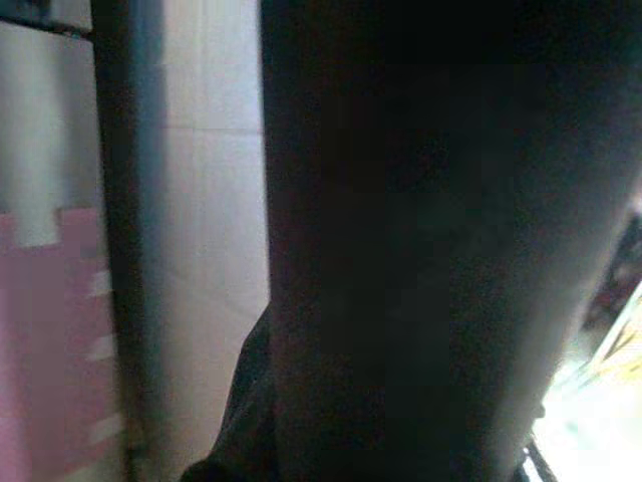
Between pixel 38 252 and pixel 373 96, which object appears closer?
pixel 373 96

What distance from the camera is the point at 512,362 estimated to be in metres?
0.06

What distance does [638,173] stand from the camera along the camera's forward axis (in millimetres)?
49

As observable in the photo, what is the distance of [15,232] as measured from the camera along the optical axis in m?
0.52

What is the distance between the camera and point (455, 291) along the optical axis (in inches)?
2.12

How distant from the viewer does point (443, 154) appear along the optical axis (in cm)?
4.9

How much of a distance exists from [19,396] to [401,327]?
67.8cm

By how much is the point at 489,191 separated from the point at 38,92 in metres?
0.62

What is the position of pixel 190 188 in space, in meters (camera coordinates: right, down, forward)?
(-0.200, -0.075, 0.634)

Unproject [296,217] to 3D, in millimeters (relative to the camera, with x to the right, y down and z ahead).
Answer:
(-3, -3, 54)

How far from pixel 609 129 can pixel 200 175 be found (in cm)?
60.6

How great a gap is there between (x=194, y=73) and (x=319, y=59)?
59.1 cm

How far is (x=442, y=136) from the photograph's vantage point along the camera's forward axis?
0.05 m

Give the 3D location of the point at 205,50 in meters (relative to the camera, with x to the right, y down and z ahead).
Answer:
(-0.153, -0.249, 0.546)

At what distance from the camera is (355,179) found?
50 millimetres

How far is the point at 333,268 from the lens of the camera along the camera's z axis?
5.5cm

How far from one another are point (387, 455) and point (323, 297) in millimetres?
27

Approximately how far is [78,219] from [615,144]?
64.0 centimetres

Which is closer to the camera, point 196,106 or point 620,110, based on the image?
point 620,110

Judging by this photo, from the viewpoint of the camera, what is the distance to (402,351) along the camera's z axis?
2.24 inches

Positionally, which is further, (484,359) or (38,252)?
(38,252)
